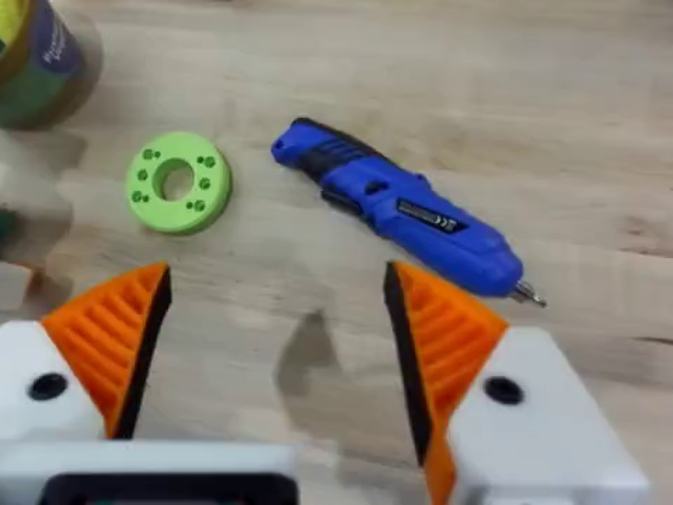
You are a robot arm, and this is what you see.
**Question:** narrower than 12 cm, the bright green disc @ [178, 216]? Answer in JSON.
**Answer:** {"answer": true}

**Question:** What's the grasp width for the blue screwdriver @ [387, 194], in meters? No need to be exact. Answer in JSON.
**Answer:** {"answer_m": 0.05}

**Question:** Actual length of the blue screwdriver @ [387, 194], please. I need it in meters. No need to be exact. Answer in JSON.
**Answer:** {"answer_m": 0.22}

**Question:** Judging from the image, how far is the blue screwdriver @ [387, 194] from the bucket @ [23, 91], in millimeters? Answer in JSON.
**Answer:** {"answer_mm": 316}

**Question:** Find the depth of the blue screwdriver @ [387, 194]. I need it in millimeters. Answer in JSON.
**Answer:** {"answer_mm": 365}

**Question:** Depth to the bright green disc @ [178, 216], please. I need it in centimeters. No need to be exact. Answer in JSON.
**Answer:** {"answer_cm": 42}

